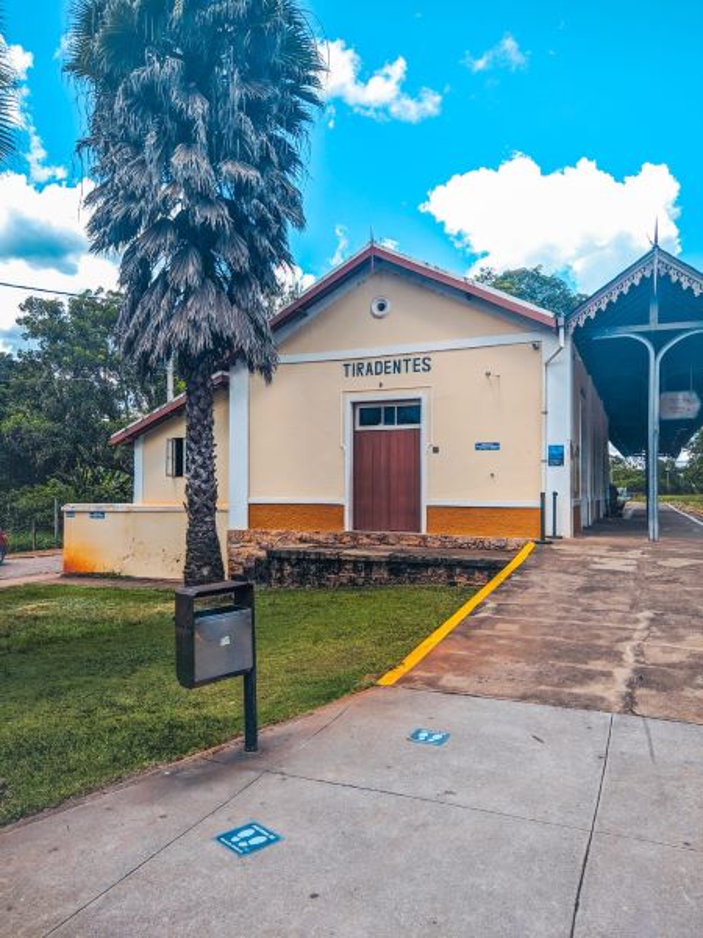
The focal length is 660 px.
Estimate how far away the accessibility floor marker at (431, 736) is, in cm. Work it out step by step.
Opposite edges: (410, 734), (448, 739)
Real size parallel to the image plane ≈ 24.6 cm
Size in the image = √((448 - 410)² + (739 - 734)²) = 38 px
Distance = focal length × real size / size in the image = 660 × 24.6 / 38 = 427.3 cm
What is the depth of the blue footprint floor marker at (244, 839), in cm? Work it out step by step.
Opposite edges: (216, 841), (280, 837)
Real size parallel to the image plane ≈ 29.3 cm
Size in the image = √((280 - 216)² + (841 - 837)²) = 64 px
Distance = focal length × real size / size in the image = 660 × 29.3 / 64 = 302.2 cm
